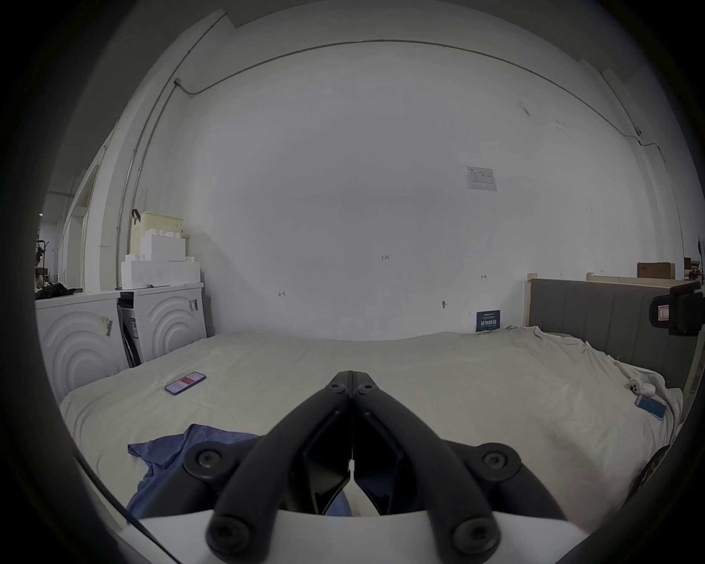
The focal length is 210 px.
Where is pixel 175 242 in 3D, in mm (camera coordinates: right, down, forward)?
(-1144, -256, 1003)

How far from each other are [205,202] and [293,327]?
1212 millimetres

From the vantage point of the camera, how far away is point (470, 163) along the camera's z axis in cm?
108.2

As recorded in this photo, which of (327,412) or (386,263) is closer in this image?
(327,412)

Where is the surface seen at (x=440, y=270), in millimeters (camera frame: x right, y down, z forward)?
(511, -71, 1144)

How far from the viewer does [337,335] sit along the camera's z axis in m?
1.22

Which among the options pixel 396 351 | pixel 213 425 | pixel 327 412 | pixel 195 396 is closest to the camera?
pixel 327 412

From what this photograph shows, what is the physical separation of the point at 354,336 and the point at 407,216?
77.3 cm

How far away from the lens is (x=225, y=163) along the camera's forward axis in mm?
1265

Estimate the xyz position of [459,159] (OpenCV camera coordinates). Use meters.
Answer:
(0.693, -0.800, 1.089)

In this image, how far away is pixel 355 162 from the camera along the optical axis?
1162mm

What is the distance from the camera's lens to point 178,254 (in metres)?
1.03

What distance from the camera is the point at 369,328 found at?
47.29 inches

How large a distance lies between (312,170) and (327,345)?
1.07 metres

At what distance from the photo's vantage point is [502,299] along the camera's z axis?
110.2 centimetres

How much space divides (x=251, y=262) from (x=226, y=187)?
652 millimetres

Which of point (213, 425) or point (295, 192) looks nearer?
point (213, 425)

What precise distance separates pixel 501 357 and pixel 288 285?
3.916 ft

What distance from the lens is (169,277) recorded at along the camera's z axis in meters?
0.94

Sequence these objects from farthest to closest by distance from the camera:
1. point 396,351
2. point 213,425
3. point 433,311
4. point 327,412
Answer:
point 433,311, point 396,351, point 213,425, point 327,412

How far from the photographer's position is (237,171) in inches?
49.42

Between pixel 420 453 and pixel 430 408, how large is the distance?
54.3cm

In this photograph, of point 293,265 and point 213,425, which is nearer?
point 213,425
